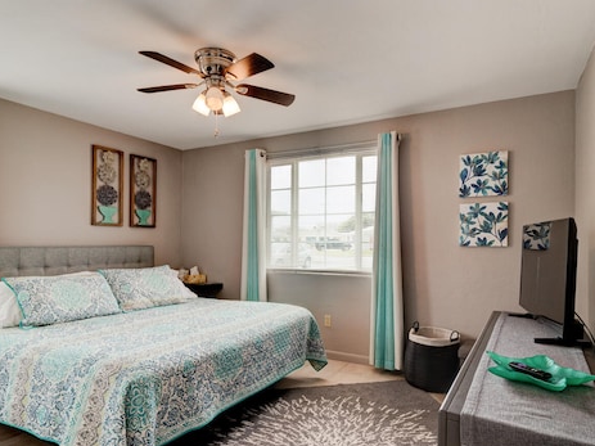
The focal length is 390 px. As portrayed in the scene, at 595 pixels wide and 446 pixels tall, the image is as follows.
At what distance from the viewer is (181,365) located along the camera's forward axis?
2027mm

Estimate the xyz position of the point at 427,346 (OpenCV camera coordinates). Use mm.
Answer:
(1073, 1022, 3133)

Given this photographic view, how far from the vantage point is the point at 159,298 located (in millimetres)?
3573

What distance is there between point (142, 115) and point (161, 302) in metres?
1.76

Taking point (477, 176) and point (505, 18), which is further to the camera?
point (477, 176)

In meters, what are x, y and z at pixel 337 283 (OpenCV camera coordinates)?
(0.42, 0.63, 3.99)

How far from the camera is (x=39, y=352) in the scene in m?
2.08

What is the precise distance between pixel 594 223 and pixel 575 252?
0.75 m

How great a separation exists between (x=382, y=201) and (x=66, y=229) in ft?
9.83

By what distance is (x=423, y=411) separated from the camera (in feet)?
8.95

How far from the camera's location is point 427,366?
312 cm

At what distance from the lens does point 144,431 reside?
1743 millimetres

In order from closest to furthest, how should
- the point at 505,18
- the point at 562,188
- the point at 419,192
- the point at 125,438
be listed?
the point at 125,438 < the point at 505,18 < the point at 562,188 < the point at 419,192

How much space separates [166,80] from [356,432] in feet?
9.19

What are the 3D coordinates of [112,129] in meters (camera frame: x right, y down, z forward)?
(-1.93, -0.97, 4.18)

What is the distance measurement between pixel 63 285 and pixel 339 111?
2705mm

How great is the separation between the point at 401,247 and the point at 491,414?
2.65m

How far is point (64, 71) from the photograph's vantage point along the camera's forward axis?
2833 mm

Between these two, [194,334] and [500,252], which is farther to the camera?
[500,252]

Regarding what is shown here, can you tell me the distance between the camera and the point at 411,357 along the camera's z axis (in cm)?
321

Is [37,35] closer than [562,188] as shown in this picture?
Yes

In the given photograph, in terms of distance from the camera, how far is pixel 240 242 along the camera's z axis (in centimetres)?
456

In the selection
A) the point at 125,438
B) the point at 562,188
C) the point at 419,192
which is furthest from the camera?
the point at 419,192
